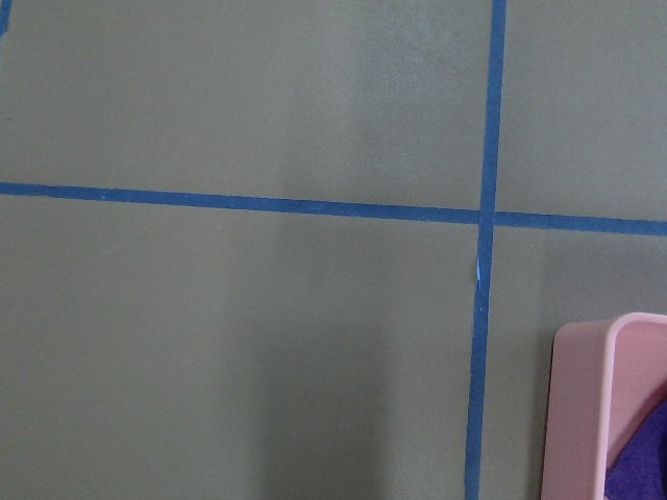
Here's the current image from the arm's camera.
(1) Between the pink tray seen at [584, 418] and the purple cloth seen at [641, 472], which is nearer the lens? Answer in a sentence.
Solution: Of the two, the purple cloth seen at [641, 472] and the pink tray seen at [584, 418], the one nearest the camera is the pink tray.
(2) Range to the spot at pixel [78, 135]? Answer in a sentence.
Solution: The distance from the camera to the spot at pixel [78, 135] is 380 mm.
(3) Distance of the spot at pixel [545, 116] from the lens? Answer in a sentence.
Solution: From where the picture was taken, the spot at pixel [545, 116] is about 341 mm away.
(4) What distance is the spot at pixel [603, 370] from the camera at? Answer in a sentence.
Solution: The estimated depth of the spot at pixel [603, 370] from the camera is 227 mm.
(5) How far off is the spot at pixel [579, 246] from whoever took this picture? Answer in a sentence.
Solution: In this image, the depth of the spot at pixel [579, 246] is roughly 330 mm.
